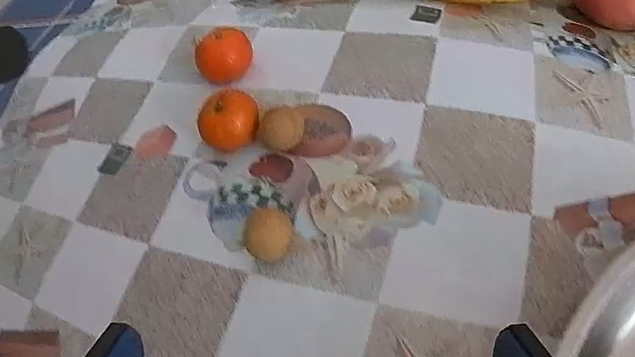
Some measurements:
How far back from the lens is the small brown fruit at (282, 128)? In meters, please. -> About 0.245m
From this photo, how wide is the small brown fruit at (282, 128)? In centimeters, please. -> About 2.5cm
